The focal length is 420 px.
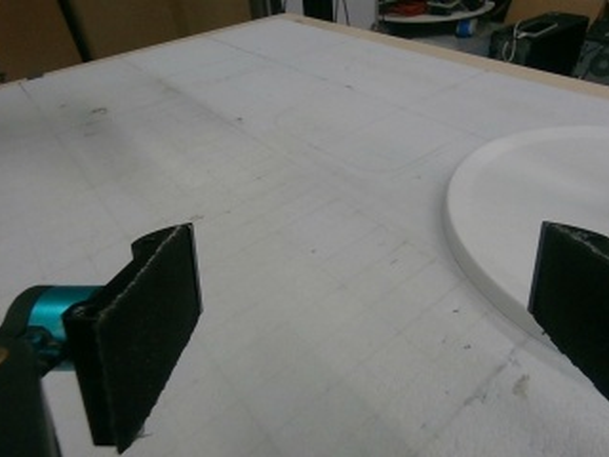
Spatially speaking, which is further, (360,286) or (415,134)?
(415,134)

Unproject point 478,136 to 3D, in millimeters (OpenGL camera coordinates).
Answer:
(135, 72, -315)

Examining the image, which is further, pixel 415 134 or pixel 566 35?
pixel 566 35

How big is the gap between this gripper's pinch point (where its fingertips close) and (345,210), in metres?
0.15

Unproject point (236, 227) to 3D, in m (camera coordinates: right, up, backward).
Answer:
(-0.041, 0.001, -0.255)

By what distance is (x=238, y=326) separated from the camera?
19.6 cm

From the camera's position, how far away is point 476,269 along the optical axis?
19.7 centimetres

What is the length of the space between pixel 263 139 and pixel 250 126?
30 millimetres

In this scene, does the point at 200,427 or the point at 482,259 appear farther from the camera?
the point at 482,259

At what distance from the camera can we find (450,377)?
16.5cm

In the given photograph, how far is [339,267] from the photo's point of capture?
0.22 meters

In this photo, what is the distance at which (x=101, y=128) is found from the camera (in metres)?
0.39

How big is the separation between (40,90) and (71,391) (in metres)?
0.44

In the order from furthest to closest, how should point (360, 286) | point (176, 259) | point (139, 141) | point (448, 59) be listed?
point (448, 59) → point (139, 141) → point (360, 286) → point (176, 259)

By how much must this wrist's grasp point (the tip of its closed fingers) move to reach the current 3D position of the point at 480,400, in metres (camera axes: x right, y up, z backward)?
(0.055, -0.060, -0.045)

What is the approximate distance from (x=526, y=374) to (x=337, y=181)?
0.17 meters

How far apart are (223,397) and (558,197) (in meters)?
0.21

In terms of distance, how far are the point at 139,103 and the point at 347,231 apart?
30.2 cm

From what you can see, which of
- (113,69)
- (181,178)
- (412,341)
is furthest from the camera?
(113,69)

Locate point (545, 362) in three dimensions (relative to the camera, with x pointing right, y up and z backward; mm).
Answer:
(99, -55, -165)

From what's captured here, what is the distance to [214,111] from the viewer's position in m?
0.40

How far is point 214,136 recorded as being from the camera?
357 mm

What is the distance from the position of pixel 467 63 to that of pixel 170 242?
17.48 inches

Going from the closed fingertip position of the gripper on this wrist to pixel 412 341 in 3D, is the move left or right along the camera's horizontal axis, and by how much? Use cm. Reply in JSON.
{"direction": "right", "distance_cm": 3.4}

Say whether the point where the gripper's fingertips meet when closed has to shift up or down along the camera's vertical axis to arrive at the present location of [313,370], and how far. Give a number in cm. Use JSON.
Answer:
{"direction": "down", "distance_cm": 5.3}

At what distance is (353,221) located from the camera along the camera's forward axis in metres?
0.25

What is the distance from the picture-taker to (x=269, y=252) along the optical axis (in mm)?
235
